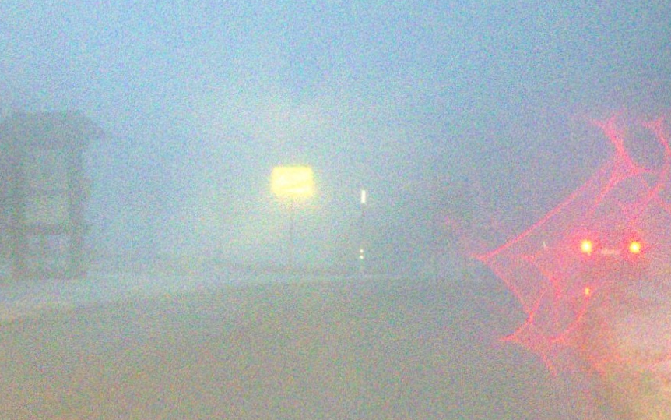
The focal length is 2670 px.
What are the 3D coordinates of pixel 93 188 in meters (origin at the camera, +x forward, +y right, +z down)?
(45.02, -4.09, -0.35)

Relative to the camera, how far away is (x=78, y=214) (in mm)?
45134

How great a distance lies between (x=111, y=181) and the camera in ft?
147

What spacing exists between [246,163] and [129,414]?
46.8 m

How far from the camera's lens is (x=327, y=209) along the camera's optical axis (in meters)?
63.6

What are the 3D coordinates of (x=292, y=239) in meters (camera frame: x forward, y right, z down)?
(63.60, -1.04, 0.69)

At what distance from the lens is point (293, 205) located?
2510 inches

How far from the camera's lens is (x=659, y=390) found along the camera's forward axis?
713 inches

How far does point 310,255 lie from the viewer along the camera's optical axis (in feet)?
208

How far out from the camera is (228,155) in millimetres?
63595

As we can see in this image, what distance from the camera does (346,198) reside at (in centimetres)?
6369

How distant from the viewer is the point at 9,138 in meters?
45.1

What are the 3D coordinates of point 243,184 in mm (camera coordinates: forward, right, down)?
(63607, -2204, -611)

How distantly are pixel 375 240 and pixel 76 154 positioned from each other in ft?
63.7
